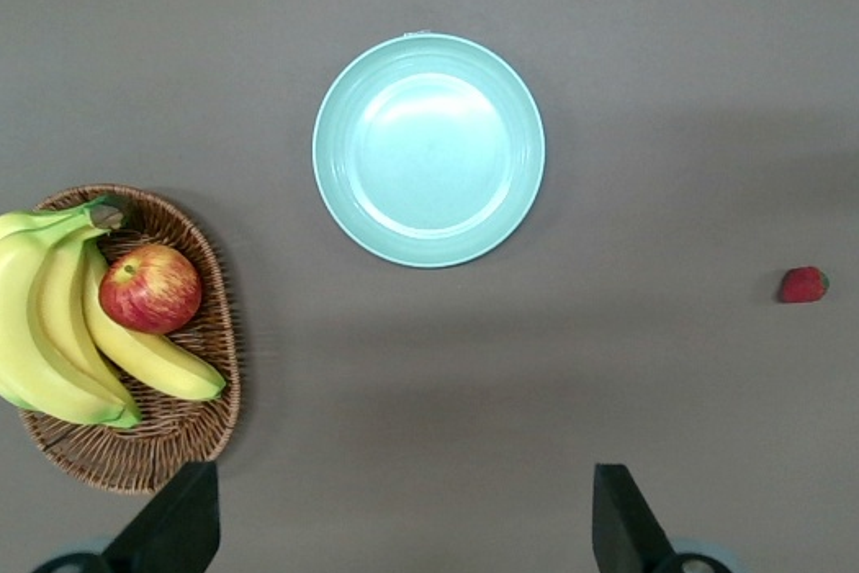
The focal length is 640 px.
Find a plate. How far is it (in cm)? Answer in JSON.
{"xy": [427, 138], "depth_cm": 55.8}
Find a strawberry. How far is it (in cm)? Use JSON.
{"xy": [805, 285], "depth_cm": 54.2}
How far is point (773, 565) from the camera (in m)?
0.589
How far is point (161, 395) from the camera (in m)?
0.579
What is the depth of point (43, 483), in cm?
60.5
